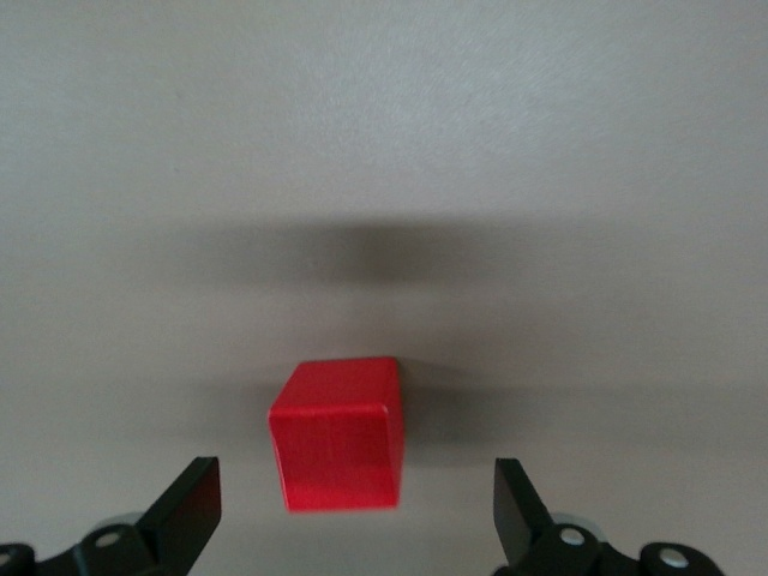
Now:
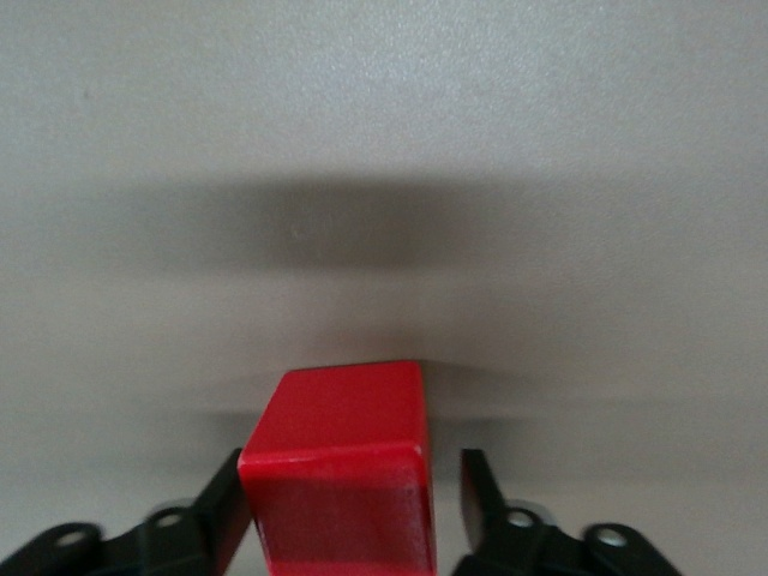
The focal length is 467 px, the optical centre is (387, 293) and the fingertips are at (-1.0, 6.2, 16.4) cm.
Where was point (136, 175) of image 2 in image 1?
[203, 222]
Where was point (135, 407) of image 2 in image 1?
[185, 385]
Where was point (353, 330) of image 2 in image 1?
[352, 333]
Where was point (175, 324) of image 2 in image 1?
[221, 325]
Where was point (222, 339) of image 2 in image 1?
[255, 337]
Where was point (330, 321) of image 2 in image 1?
[336, 326]
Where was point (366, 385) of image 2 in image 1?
[358, 371]
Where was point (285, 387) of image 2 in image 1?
[299, 371]
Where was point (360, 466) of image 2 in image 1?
[349, 418]
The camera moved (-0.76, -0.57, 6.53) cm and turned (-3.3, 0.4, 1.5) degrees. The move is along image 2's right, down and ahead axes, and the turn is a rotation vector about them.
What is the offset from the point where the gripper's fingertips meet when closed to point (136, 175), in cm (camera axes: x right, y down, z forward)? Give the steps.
Match in image 1: (203, 222)
Lens distortion: small
Without the rotation = (203, 222) rotated by (3.3, -0.4, -1.5) degrees = (195, 199)
Shift in x = 195 − 136 = 59 px
Pixels from centre = 195 − 387 = -192 px
Depth = (focal length × move right − pixels from centre × move ahead) / shift = (467 × (-0.76) − (-192) × 6.53) / 59 = (-354.92 − (-1253.76)) / 59 = 898.84 / 59 = 15.2 cm
Right of the camera = (x − centre x) × depth / focal length = (136 − 387) × 15.2 / 467 = -8.2 cm
Down from the camera = (y − centre y) × depth / focal length = (175 − 293) × 15.2 / 467 = -3.8 cm
From the fingertips = (right, down, depth) − fingertips = (-8.2, -3.8, 15.2) − (-1.0, 6.2, 16.4) = (-7.2, -10.0, -1.2) cm
Would the fingertips close on that exact spot? no
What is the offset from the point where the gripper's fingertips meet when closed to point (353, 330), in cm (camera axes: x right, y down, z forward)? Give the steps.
Match in image 1: (352, 333)
Lens distortion: small
Without the rotation = (352, 333) rotated by (3.3, -0.4, -1.5) degrees = (350, 307)
Shift in y = 307 − 330 = -23 px
Pixels from centre = 307 − 293 = 14 px
Depth = (focal length × move down − pixels from centre × move ahead) / shift = (467 × (-0.57) − 14 × 6.53) / (-23) = (-266.19 − 91.42) / (-23) = -357.61 / (-23) = 15.5 cm
Right of the camera = (x − centre x) × depth / focal length = (353 − 387) × 15.5 / 467 = -1.1 cm
Down from the camera = (y − centre y) × depth / focal length = (330 − 293) × 15.5 / 467 = 1.2 cm
From the fingertips = (right, down, depth) − fingertips = (-1.1, 1.2, 15.5) − (-1.0, 6.2, 16.4) = (-0.1, -5.0, -0.9) cm
Would the fingertips close on that exact spot? no
